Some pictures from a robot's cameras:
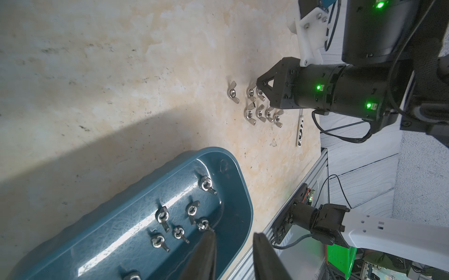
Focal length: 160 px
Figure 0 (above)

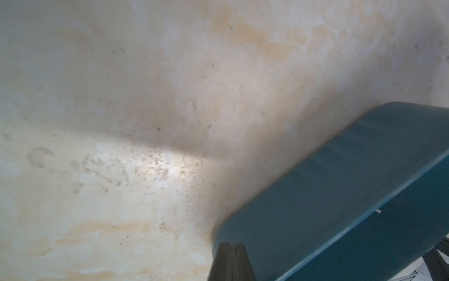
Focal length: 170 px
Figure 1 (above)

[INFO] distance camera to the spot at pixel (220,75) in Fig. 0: 256 millimeters
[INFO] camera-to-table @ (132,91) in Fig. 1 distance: 92 millimeters
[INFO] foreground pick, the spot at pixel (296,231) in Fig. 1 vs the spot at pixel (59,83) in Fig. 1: The spot at pixel (59,83) in Fig. 1
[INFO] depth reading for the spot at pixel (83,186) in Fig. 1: 103 millimeters
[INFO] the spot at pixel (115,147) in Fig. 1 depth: 100 millimeters
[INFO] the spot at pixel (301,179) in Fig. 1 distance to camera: 139 millimeters
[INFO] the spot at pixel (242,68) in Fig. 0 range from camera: 288 millimeters
